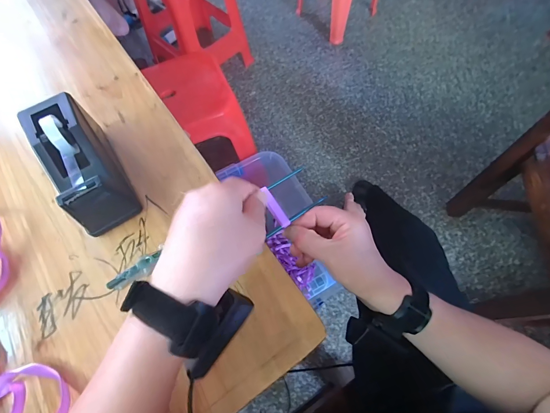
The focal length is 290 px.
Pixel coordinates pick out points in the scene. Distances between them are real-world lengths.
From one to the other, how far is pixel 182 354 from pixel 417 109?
1.376 metres

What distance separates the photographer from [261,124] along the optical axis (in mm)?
1274

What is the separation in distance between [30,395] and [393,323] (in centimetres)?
35.4

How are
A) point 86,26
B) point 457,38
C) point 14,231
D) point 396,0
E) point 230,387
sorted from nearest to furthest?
1. point 230,387
2. point 14,231
3. point 86,26
4. point 457,38
5. point 396,0

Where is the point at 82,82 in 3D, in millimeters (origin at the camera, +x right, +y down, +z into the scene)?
(-286, -184, 429)

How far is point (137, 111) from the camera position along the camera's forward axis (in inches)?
15.72

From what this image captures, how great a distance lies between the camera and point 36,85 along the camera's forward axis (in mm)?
431

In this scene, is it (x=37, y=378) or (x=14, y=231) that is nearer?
(x=37, y=378)

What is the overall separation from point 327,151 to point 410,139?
0.348 metres

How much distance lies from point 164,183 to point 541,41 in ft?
6.036

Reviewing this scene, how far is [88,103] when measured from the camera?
1.344 feet

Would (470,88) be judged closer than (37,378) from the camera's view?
No

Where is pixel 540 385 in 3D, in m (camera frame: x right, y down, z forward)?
(0.263, 0.177, 0.286)

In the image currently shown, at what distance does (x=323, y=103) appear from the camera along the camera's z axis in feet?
4.281

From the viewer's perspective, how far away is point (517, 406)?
0.301m

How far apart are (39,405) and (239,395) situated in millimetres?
179

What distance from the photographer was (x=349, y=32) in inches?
58.76

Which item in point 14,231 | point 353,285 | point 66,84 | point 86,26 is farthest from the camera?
point 86,26

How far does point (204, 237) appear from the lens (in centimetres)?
21.5

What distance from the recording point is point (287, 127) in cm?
126.5

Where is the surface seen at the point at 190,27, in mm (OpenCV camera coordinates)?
(-320, -678, 1096)

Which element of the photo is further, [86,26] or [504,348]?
[86,26]

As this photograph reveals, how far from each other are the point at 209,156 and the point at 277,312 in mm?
1059
